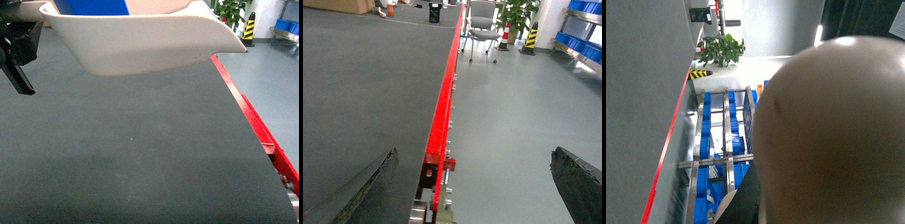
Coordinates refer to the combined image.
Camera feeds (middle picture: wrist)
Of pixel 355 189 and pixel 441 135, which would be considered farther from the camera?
pixel 441 135

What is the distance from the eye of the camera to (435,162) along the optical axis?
36.3 centimetres

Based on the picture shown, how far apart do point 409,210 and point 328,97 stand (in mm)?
386

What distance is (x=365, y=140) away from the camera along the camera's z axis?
0.373 metres

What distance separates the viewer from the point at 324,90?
509 mm

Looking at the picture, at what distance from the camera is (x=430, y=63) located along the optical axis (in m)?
0.769

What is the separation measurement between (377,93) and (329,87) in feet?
0.449

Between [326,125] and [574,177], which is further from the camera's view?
[326,125]

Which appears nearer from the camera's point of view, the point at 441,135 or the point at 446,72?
the point at 441,135

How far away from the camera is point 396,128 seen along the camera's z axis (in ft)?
1.356

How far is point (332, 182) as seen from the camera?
0.977 feet

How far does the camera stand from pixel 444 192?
319mm

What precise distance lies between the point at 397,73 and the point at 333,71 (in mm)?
205

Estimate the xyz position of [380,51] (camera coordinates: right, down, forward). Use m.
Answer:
(-0.330, -0.284, 0.818)

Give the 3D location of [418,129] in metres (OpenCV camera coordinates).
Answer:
(-0.084, 0.031, 0.418)

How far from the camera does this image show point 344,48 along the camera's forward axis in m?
0.805

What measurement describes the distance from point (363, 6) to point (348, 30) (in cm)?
53.7

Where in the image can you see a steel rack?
(580, 56)
